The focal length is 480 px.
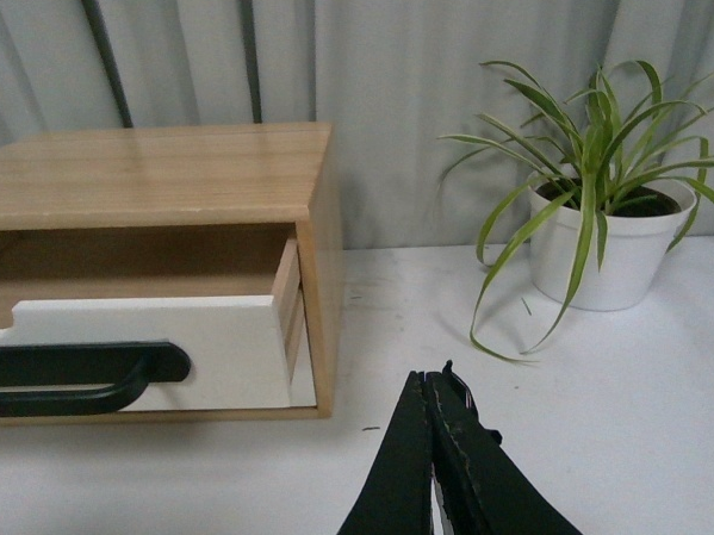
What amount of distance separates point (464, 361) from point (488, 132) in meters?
0.310

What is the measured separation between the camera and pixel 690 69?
56.9cm

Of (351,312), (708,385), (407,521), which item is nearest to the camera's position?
(407,521)

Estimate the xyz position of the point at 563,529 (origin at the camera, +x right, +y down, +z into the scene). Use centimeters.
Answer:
(2.7, 3.4, 5.9)

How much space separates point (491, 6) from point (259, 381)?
1.642ft

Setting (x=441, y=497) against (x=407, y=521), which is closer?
(x=407, y=521)

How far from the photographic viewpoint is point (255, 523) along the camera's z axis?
35.5 centimetres

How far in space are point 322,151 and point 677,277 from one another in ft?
1.689

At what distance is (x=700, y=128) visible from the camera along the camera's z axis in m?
0.587

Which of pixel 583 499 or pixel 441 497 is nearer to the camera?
pixel 441 497

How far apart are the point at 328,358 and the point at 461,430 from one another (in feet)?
1.145

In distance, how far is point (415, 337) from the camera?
542 millimetres

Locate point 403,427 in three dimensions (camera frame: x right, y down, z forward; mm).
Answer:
(8, 27, 80)

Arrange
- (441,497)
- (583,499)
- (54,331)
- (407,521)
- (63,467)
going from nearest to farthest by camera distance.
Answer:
(407,521) < (441,497) < (54,331) < (583,499) < (63,467)

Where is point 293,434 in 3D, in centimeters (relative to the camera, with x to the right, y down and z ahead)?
(-5.7, 15.1, 42.7)

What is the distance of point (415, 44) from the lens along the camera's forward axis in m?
0.565

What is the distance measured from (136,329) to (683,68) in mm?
668

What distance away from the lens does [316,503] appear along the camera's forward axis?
1.204 feet

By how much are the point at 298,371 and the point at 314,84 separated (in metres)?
0.366

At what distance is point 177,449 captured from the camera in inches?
16.46

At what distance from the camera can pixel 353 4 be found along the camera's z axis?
0.539 meters

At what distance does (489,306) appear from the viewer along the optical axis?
589 mm

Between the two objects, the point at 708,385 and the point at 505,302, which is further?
the point at 505,302
